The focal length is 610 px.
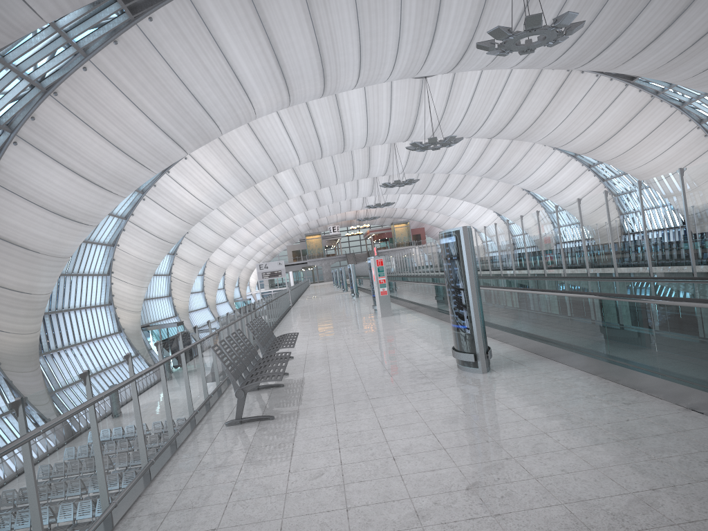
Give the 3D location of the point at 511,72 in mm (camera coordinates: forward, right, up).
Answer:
(43444, 11194, 13692)

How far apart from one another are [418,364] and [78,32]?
1980 centimetres

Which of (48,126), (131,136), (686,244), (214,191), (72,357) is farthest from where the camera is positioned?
(214,191)

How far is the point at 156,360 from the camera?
6.13m

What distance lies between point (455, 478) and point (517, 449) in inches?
27.0

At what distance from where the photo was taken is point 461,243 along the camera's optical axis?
780 cm

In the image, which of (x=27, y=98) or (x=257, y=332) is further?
(x=27, y=98)

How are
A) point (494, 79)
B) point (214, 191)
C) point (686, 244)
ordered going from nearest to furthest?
point (686, 244), point (494, 79), point (214, 191)

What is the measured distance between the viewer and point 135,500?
4.62m

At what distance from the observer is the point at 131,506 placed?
4.51 meters

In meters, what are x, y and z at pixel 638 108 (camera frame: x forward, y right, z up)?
(45.95, 21.32, 11.74)

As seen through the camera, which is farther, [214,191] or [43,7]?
[214,191]

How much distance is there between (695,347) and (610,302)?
4.60ft

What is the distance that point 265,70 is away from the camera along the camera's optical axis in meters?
28.5

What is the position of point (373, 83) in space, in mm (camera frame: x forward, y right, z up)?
(34823, 1080, 10347)

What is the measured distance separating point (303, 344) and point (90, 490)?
981cm

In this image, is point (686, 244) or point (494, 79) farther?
point (494, 79)

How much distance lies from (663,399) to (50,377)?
34.7 m

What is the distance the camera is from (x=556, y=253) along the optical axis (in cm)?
1161

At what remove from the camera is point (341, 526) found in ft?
12.1

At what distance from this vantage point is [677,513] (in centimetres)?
326

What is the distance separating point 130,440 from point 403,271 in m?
27.8

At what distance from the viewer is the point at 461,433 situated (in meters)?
5.28
